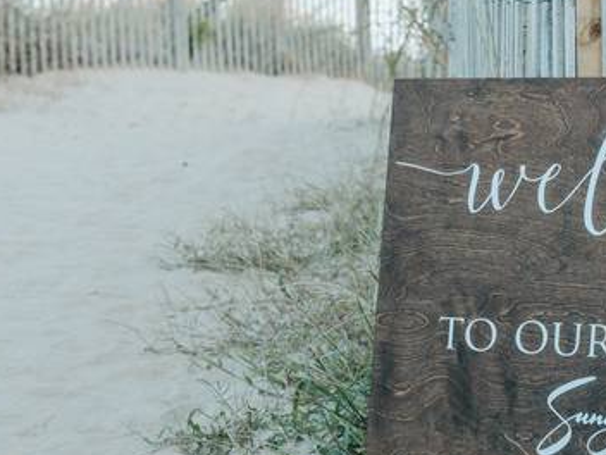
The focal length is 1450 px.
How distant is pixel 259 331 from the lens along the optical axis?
458 centimetres

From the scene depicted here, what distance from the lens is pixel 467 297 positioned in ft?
9.42

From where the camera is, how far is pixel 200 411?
3808 mm

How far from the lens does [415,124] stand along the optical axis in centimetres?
298

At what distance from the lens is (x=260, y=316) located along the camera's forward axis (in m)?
4.88

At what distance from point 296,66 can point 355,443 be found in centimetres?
1441

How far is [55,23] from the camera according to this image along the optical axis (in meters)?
15.4

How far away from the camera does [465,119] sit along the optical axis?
2939 millimetres

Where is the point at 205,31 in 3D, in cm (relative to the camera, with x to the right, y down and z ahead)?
(-110, -223, 1668)

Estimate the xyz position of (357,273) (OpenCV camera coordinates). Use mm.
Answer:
(171, 144, 4538)

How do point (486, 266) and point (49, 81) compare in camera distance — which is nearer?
point (486, 266)

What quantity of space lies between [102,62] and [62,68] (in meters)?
0.56

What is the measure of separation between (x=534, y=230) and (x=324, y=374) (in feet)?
3.01

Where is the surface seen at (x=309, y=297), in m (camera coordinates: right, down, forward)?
(0.02, 0.23, 4.68)

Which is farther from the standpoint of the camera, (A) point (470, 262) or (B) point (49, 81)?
(B) point (49, 81)

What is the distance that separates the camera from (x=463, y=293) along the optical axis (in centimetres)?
287

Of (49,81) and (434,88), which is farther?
(49,81)

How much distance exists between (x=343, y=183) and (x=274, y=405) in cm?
324

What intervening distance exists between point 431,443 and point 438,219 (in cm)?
45

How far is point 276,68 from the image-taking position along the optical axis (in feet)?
56.8

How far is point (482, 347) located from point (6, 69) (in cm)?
1273
